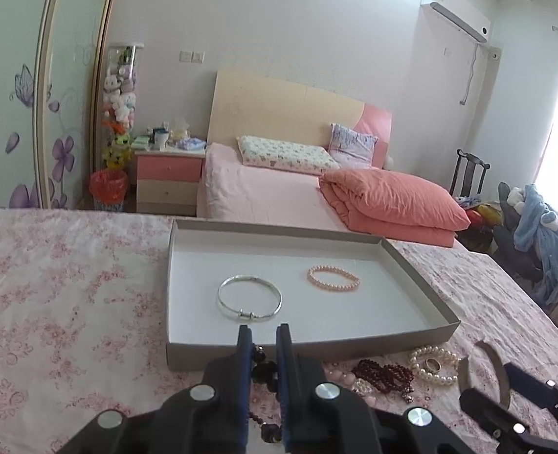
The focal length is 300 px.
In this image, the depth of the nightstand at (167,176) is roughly 187.8 centimetres.
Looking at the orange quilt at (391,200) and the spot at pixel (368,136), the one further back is the spot at pixel (368,136).
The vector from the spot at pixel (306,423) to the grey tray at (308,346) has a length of 18.1 centimetres.
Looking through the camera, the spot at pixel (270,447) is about 17.3 centimetres away.
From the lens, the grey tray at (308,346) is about 23.4 centimetres away.
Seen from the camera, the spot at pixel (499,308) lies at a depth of 42.3 centimetres.
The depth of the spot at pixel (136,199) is 197.0 centimetres.
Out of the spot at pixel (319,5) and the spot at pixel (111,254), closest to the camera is the spot at pixel (111,254).
